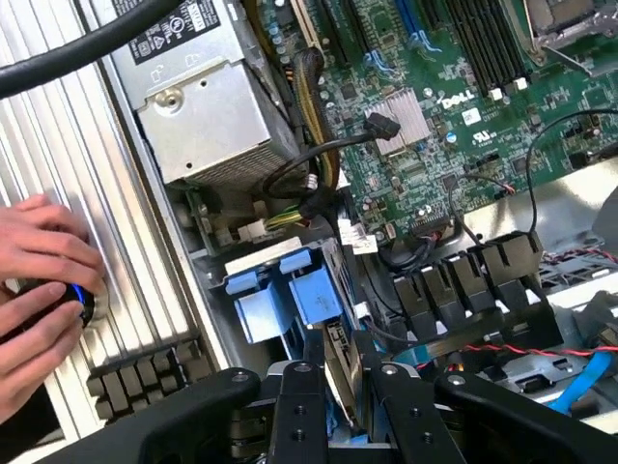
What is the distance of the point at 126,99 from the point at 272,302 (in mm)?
133

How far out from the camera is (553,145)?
12.43 inches

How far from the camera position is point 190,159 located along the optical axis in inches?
7.83

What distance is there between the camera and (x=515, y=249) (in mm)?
250

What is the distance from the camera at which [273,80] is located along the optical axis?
0.992ft

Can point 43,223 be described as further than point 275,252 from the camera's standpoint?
Yes

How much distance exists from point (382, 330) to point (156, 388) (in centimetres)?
22.3

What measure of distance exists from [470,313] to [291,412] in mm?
202

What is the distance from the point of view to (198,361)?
1.170ft

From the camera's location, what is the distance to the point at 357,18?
31.8 cm

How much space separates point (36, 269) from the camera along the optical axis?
12.68 inches

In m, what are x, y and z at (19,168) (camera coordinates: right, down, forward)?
(-0.305, -0.071, 0.396)

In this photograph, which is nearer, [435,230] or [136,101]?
[136,101]

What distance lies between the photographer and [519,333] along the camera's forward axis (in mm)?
244

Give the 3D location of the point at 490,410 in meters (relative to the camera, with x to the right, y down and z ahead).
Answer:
(0.044, 0.042, 0.091)

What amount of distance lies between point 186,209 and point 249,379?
0.463 ft

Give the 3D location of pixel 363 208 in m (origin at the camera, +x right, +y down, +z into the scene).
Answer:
(0.047, -0.024, 0.328)

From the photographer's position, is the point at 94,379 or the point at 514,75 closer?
the point at 514,75

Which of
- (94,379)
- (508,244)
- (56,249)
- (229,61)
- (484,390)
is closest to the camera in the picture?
(484,390)

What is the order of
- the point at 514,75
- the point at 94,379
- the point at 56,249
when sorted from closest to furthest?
the point at 514,75, the point at 56,249, the point at 94,379

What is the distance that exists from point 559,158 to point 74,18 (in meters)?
0.48

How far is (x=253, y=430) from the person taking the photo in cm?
9.9

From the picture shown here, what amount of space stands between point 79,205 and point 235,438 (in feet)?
1.23
